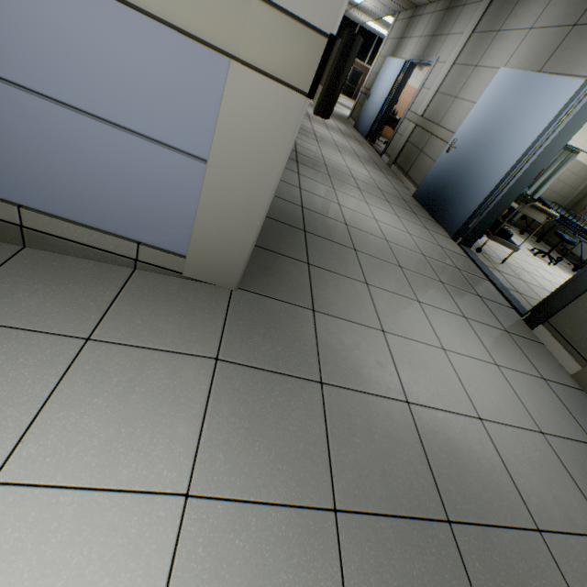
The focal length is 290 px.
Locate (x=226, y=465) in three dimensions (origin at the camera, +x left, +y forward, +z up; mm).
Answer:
(224, 976, -572)

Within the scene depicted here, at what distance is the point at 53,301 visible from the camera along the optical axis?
1248 mm

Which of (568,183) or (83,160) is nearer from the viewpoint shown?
(83,160)

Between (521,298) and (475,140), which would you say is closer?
(521,298)

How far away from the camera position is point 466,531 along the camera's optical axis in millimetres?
1141

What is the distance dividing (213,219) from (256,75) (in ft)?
1.92

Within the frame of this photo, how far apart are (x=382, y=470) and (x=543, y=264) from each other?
6561 mm

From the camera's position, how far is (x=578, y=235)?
631cm

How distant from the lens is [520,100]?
374 cm

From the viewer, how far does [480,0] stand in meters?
5.49

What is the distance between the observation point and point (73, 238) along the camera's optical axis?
1409mm

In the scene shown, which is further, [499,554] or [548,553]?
[548,553]

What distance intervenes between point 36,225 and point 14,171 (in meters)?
0.23

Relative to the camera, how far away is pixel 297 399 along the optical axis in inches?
50.1

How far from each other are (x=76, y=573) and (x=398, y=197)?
5.35 meters

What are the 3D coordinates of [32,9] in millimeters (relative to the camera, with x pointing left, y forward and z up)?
(817, 918, 888)

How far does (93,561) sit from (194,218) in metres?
1.19

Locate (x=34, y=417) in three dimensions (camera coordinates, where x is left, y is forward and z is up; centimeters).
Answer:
(81, 92, -39)

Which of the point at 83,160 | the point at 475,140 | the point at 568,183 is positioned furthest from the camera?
the point at 568,183

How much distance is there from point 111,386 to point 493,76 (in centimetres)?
633

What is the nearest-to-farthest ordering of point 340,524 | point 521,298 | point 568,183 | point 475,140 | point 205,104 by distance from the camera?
1. point 340,524
2. point 205,104
3. point 521,298
4. point 475,140
5. point 568,183

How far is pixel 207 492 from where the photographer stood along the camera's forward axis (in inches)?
35.5

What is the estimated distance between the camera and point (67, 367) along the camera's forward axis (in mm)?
1059
